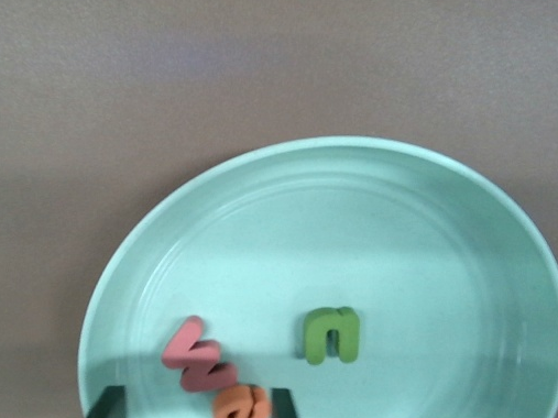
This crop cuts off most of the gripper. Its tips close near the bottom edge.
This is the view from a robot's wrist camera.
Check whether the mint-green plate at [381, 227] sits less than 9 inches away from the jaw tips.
yes

